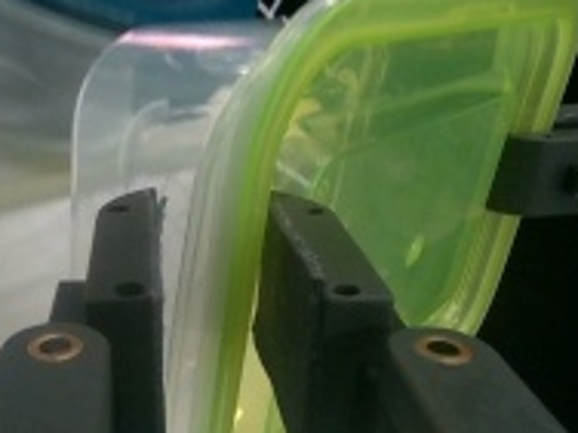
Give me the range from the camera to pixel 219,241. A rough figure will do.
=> roughly 10 cm
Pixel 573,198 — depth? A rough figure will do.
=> roughly 21 cm
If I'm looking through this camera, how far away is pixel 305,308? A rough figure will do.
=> roughly 9 cm
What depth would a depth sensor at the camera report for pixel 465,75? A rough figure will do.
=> roughly 19 cm
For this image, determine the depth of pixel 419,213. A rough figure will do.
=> roughly 20 cm
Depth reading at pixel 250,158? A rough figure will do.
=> roughly 10 cm
